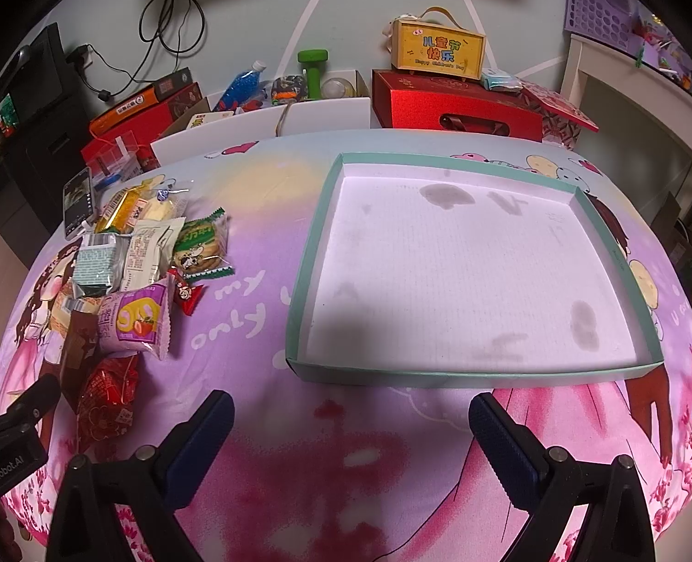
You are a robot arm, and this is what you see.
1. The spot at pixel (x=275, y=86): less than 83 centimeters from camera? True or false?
True.
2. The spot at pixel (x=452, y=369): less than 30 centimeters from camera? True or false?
True.
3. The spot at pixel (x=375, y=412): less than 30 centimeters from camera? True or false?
True.
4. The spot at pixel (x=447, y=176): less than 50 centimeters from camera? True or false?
True.
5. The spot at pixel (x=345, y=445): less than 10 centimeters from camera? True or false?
False.
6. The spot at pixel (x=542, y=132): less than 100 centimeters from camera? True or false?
True.
